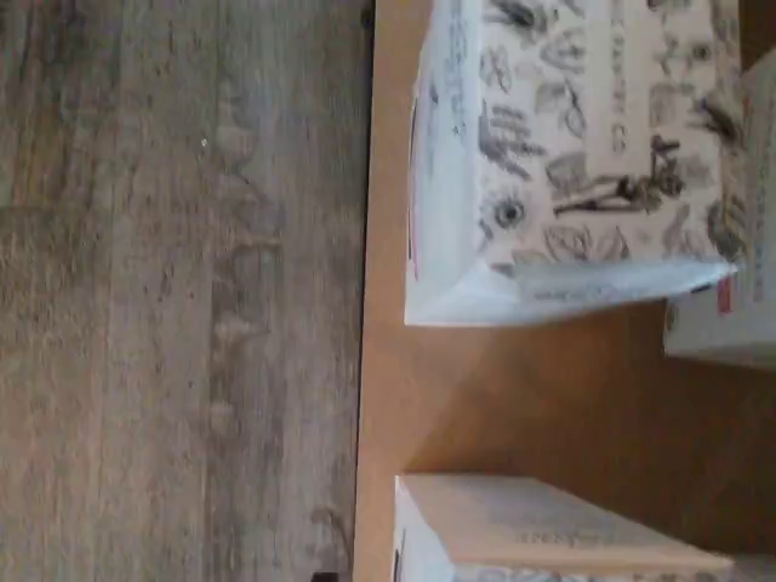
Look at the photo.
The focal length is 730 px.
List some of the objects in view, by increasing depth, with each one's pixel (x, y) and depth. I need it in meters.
white patterned box: [569, 157], 0.169 m
white patterned box: [448, 528], 0.200 m

